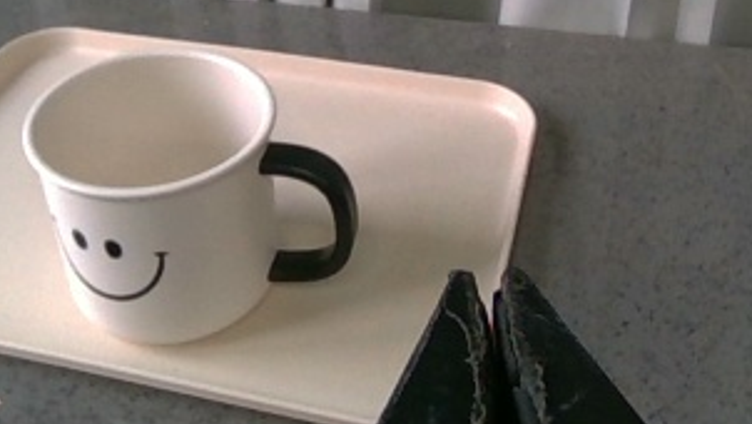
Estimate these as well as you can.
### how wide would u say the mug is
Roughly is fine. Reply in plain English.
The span of the mug from edge to edge is 10 centimetres.

